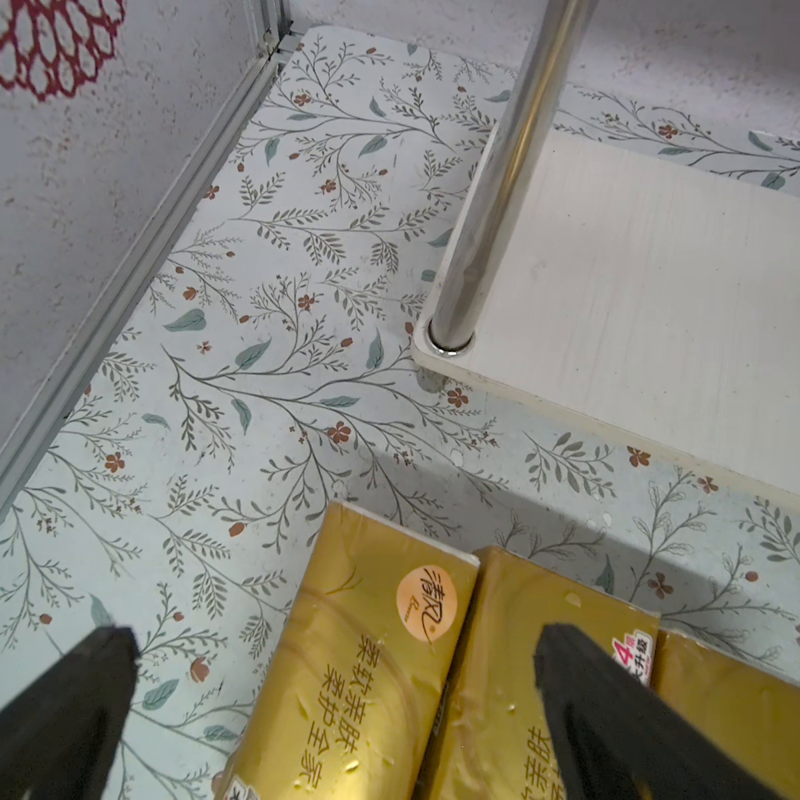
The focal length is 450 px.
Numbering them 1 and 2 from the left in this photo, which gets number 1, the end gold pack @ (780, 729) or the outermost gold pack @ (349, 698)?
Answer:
the outermost gold pack
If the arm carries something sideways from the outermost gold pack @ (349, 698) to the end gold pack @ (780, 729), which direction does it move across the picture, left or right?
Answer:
right
